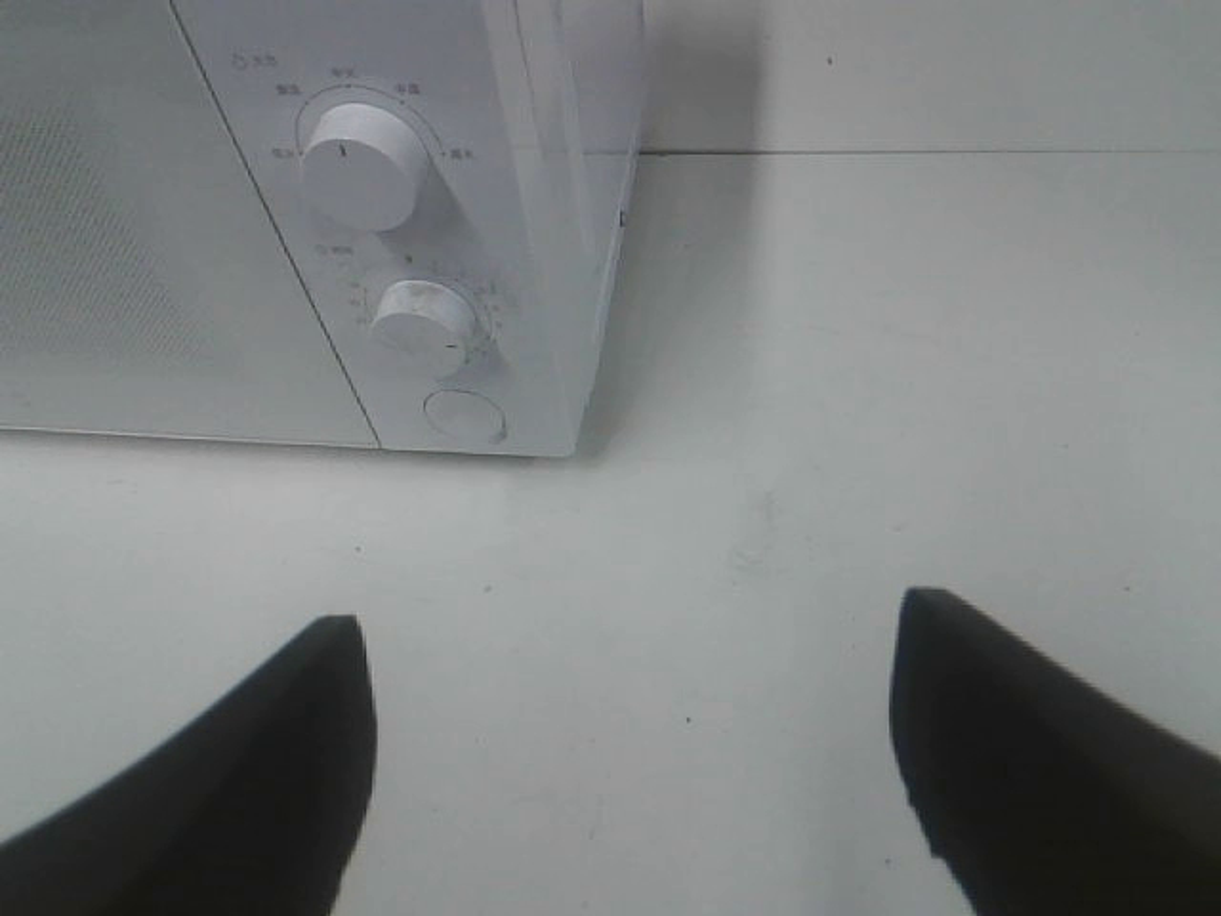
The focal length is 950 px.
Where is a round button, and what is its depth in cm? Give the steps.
Pixel: (367, 163)
Edges: (339, 219), (391, 115)
Size in pixels = sqrt((391 - 339)^2 + (219 - 115)^2) = 116 px
True size ≈ 3.9 cm
Distance = focal length * true size / size in pixels = 950 * 3.9 / 116 = 31.9 cm
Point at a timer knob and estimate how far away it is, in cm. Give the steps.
Pixel: (426, 319)
Edges: (380, 304), (473, 350)
Size in pixels = sqrt((473 - 380)^2 + (350 - 304)^2) = 104 px
True size ≈ 3.8 cm
Distance = focal length * true size / size in pixels = 950 * 3.8 / 104 = 34.7 cm
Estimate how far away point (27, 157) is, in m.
0.336
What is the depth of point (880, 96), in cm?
61.7
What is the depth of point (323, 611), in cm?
41.4
